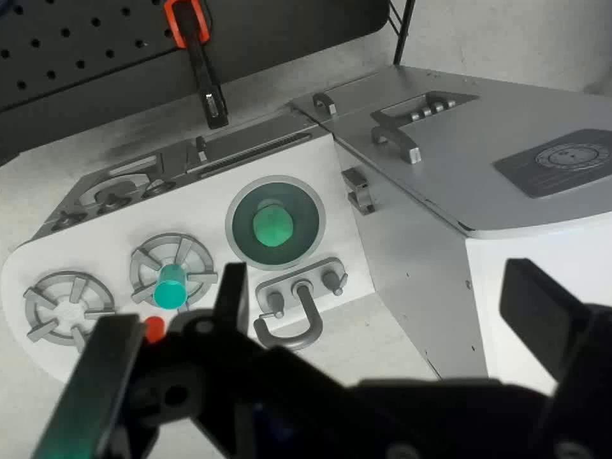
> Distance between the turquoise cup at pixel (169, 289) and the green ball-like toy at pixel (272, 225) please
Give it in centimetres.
Close to 19.0 centimetres.
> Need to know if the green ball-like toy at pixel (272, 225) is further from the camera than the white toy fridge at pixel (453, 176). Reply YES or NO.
YES
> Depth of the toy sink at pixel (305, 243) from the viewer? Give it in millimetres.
767 millimetres or so.
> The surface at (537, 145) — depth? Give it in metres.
Depth: 0.471 metres.
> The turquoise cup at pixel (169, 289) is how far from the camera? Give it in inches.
Approximately 26.1 inches.
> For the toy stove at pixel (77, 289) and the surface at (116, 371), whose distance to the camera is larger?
The toy stove at pixel (77, 289) is the more distant one.
